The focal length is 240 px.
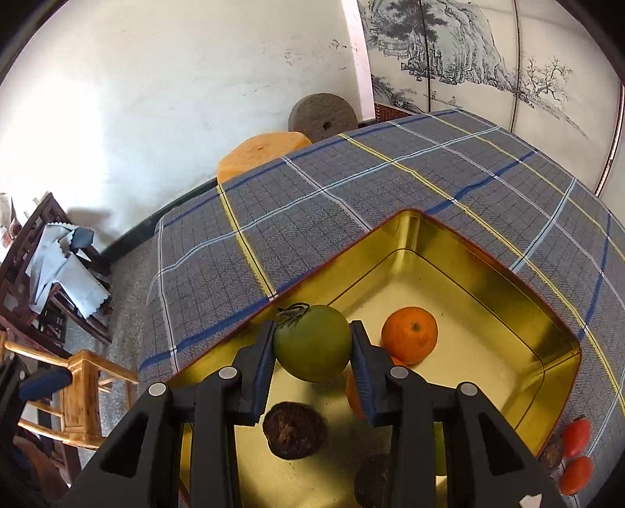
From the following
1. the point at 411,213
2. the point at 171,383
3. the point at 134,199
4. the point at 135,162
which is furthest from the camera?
the point at 134,199

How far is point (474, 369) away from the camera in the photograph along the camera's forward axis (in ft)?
0.421

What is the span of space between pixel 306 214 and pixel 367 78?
5.185 feet

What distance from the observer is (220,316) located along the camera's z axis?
0.200 m

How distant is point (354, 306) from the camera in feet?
0.592

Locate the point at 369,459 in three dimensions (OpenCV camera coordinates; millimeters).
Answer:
(37, 122, 111)

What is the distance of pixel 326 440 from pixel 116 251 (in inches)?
75.25

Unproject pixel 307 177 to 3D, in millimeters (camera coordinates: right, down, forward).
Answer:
(-5, -116, 302)

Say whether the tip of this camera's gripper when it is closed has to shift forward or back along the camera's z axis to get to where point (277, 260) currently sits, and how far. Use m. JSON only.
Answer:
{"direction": "forward", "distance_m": 0.093}

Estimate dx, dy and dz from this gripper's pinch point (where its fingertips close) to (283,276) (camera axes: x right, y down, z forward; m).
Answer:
(-0.025, -0.027, 0.081)

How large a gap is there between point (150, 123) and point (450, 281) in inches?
61.15

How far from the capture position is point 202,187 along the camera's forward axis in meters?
1.424

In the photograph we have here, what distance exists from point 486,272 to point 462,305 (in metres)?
0.036

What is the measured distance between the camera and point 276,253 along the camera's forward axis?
0.749 ft

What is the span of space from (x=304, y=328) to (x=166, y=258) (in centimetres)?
24.1

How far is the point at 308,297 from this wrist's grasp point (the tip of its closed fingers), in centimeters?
3.3

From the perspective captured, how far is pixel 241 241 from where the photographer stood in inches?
9.82

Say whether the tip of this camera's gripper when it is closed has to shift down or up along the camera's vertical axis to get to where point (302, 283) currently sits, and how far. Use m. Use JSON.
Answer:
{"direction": "up", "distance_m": 0.026}

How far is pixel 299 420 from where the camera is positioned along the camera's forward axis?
0.378 ft

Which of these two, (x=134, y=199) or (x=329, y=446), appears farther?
(x=134, y=199)

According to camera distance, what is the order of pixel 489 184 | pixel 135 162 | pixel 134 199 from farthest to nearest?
pixel 134 199 > pixel 135 162 > pixel 489 184

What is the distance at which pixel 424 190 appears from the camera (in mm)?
246

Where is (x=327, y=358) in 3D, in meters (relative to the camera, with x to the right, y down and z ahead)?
(0.007, 0.041, 0.100)

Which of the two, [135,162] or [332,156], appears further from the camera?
[135,162]

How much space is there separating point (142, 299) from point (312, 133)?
1416 mm

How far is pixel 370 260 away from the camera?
0.178 m

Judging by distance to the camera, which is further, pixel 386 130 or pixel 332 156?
pixel 386 130
